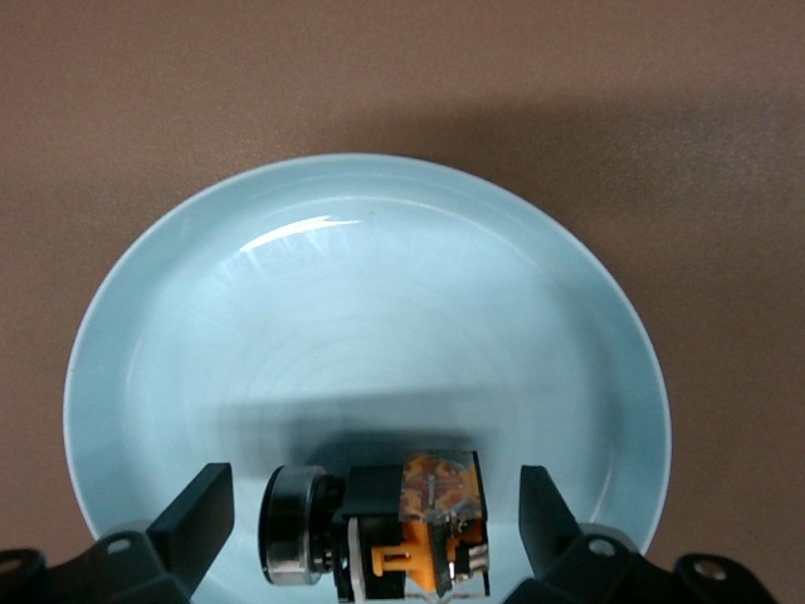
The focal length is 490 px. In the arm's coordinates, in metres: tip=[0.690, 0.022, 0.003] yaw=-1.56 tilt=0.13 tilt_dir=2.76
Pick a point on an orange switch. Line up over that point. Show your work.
Orange switch: at (419, 527)
Where the gripper would land: (375, 491)
Offset right in the picture ~ 0.016 m
Offset up in the picture ~ 0.007 m (as if seen from straight overhead; perspective puts the point's pixel below the landing spot)
Picture right, in the arm's axes = (cos(yaw), sin(yaw)) = (cos(-1.56), sin(-1.56)) = (0.011, -1.000)
Picture up, in the arm's axes = (-sin(yaw), cos(yaw)) = (1.000, 0.011)
Move = offset right * picture right + offset up * picture up = 0.016 * (0.011, -1.000) + 0.007 * (1.000, 0.011) = (0.007, -0.016) m
New position = tip + move = (0.690, 0.022) + (0.007, -0.016) = (0.697, 0.006) m
Distance to move = sqrt(0.007**2 + (-0.016)**2) = 0.017 m
Lined up before moving (within 0.02 m)? 0.017 < 0.02, so yes
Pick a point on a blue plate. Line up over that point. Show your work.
Blue plate: at (365, 277)
Where the gripper would land: (375, 491)
Offset right in the picture ~ 0.000 m
Offset up in the picture ~ 0.073 m
Picture right, in the arm's axes = (cos(yaw), sin(yaw)) = (cos(-1.56), sin(-1.56)) = (0.011, -1.000)
Picture up, in the arm's axes = (-sin(yaw), cos(yaw)) = (1.000, 0.011)
Move = offset right * picture right + offset up * picture up = 0.000 * (0.011, -1.000) + 0.073 * (1.000, 0.011) = (0.073, 0.001) m
New position = tip + move = (0.690, 0.022) + (0.073, 0.001) = (0.763, 0.023) m
Distance to move = sqrt(0.073**2 + 0.001**2) = 0.073 m
Lined up before moving (within 0.02 m)? 0.073 >= 0.02, so no
